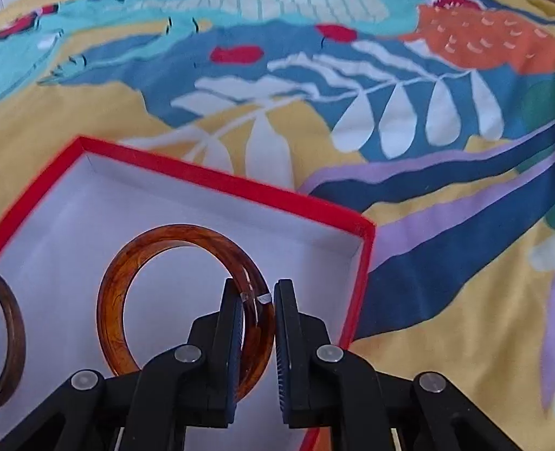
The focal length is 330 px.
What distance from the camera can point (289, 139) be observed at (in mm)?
238

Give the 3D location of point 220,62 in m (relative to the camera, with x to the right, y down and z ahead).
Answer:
(-0.060, -0.175, 0.327)

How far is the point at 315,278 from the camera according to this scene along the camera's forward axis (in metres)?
0.188

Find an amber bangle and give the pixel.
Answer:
(112, 284)

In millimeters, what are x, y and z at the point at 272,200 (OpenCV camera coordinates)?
(-3, -14, 188)

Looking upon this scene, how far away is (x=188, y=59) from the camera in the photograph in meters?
0.327

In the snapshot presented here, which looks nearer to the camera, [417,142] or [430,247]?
[430,247]

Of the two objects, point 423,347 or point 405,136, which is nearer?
point 423,347

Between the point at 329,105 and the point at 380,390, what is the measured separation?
0.254 m

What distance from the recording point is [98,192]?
0.217 metres

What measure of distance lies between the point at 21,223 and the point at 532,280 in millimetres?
351

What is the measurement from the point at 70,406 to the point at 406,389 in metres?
0.075

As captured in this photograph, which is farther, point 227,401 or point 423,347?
point 423,347

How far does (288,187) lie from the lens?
22.0 centimetres

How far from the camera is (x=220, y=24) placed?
0.388 m

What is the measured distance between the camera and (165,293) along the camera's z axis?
7.10 inches

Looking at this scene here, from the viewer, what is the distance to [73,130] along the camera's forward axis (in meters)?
0.251

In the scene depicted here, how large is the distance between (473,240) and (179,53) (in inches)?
13.74
